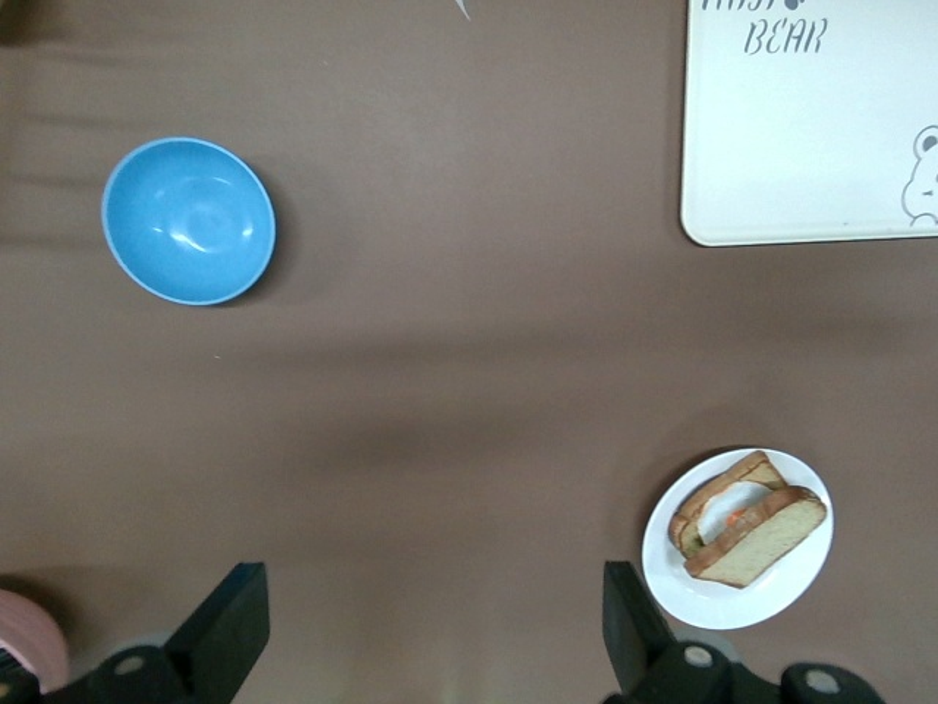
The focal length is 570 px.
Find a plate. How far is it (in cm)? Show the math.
Position in the image: (186, 213)
Edges: (132, 277), (245, 164)
Span in the image = √((245 − 132)² + (277 − 164)²) = 160 px
Actual span ≈ 13.6 cm
Depth = focal length × actual span / span in the image = 570 × 13.6 / 160 = 48.5 cm
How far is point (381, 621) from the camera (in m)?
0.63
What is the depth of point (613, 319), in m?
0.58
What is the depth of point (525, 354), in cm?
57.9
